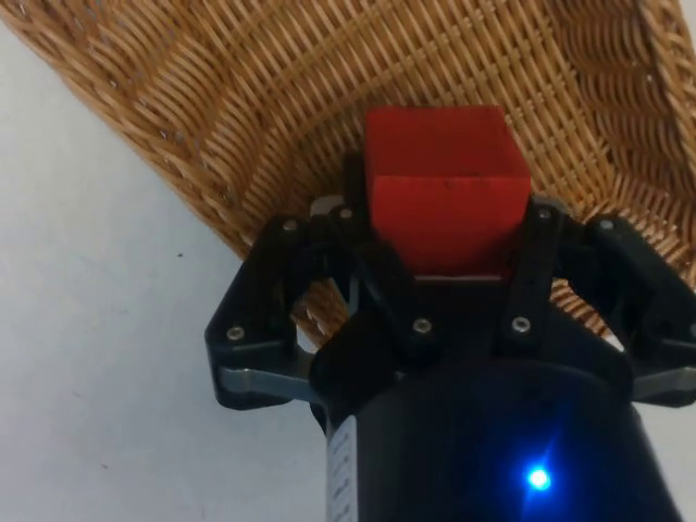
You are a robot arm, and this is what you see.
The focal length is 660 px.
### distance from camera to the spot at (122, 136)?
That's 24.0 centimeters.

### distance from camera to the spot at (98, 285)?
That's 34.8 centimeters.

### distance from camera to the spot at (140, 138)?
That's 24.0 centimeters.

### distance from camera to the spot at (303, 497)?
That's 48.7 centimeters.

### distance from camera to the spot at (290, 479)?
That's 47.2 centimeters.

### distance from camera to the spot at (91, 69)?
That's 22.4 centimeters.

